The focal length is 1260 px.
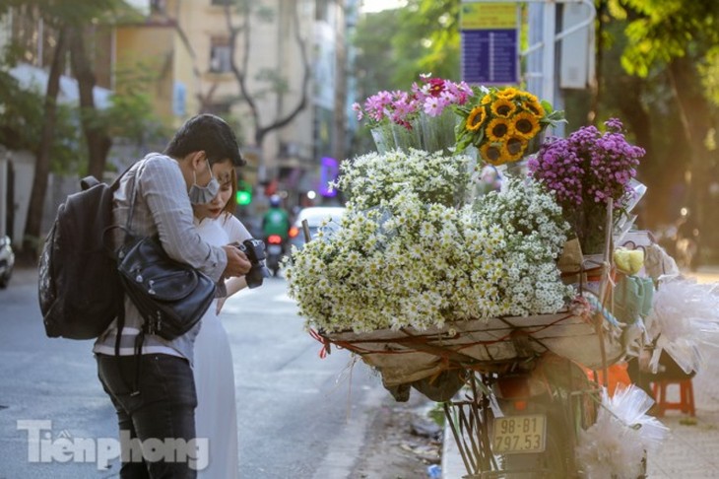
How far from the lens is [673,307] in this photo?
5730mm

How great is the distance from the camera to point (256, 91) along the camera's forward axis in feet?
191

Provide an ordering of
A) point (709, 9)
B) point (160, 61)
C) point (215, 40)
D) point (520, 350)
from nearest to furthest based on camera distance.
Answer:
point (520, 350) < point (709, 9) < point (160, 61) < point (215, 40)

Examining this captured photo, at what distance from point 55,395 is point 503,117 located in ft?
18.6

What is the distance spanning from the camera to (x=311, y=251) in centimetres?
473

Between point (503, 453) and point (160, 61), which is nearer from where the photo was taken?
point (503, 453)

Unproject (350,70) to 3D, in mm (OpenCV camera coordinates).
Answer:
(-572, -10322, 76875)

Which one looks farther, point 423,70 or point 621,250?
point 423,70

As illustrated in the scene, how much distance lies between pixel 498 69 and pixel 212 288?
36.6 feet

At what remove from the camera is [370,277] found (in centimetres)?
460

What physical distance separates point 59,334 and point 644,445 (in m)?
2.60

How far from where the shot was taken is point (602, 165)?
16.3 feet

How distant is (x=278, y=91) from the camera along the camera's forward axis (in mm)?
52875

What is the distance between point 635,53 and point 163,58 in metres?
26.3

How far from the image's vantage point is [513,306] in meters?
4.60

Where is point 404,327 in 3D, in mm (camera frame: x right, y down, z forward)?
(166, 327, 4664)

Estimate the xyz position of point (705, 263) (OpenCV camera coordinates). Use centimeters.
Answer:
(1053, 73, 3828)

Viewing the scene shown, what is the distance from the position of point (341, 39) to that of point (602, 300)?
7116cm

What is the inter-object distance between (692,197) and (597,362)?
101ft

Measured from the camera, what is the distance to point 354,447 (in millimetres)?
8680

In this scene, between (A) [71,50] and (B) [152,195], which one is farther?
(A) [71,50]

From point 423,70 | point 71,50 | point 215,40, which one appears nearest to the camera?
point 423,70

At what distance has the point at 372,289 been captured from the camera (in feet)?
15.1
